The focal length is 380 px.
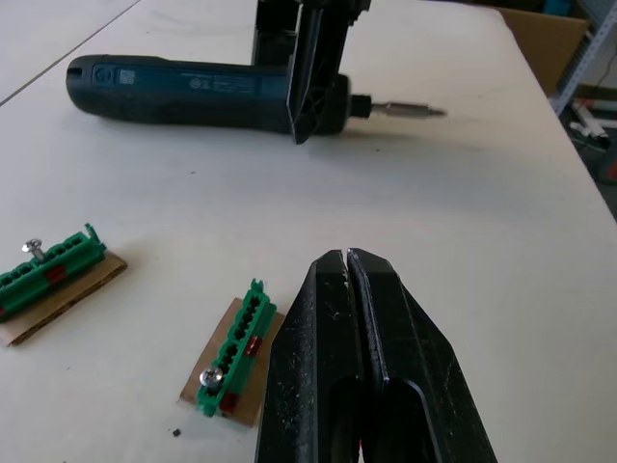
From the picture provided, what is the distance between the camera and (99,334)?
149 mm

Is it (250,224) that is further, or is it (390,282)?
(250,224)

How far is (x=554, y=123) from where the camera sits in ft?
0.957

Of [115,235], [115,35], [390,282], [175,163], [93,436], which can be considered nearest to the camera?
[390,282]

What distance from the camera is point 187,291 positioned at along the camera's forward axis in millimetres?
165

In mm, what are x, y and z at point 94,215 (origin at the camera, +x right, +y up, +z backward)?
(-108, 8, -190)

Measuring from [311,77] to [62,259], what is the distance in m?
0.145

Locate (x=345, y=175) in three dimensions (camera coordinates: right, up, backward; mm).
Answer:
(22, 33, -223)

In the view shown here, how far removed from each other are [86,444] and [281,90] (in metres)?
0.190

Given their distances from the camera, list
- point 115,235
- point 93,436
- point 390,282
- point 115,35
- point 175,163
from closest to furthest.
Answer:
1. point 390,282
2. point 93,436
3. point 115,235
4. point 175,163
5. point 115,35

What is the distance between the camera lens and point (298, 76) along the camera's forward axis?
0.205 metres

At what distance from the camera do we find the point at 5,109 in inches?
9.65

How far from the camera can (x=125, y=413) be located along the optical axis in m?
0.130

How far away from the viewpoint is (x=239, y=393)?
0.129 m

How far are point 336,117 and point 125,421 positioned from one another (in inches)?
7.30

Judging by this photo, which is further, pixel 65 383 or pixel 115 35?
pixel 115 35

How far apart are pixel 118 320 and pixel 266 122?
5.59 inches

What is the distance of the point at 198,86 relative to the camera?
22.4 centimetres

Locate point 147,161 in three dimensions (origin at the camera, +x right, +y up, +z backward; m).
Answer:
(-0.095, 0.040, -0.221)

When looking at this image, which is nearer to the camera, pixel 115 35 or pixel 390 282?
pixel 390 282

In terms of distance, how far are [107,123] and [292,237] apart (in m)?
0.153

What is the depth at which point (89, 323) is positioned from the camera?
0.152 meters

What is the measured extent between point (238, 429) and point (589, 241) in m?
0.203
